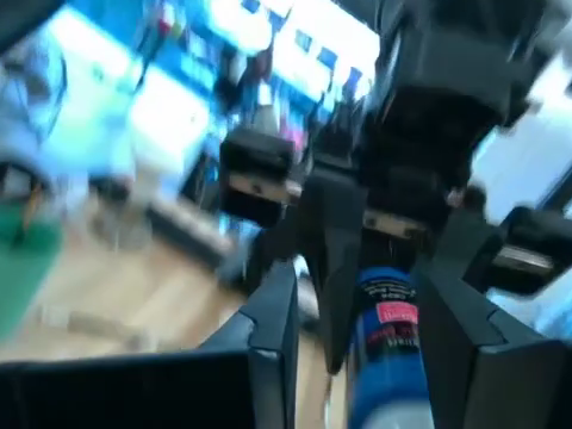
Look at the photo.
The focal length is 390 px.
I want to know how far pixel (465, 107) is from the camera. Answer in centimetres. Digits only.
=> 15.4
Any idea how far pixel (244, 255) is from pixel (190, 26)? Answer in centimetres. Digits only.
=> 399.7
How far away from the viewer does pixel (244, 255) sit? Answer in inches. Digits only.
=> 31.0
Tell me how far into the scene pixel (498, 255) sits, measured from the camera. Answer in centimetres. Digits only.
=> 18.8
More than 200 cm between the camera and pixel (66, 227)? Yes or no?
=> No
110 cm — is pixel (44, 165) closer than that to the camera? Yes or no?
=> No
